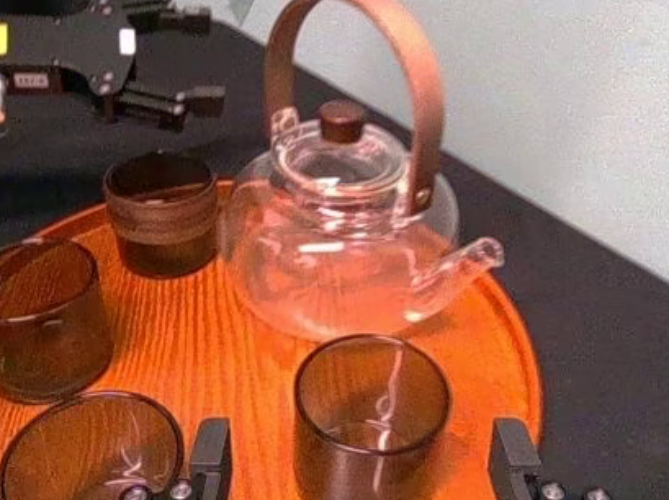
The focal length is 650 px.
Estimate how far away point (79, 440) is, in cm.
26.5
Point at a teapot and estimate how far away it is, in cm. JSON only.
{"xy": [341, 219], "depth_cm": 34.2}
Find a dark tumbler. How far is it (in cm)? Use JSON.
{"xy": [373, 399], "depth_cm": 31.1}
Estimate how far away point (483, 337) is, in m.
0.382
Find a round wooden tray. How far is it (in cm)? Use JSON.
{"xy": [192, 348], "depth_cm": 36.7}
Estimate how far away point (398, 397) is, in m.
0.305
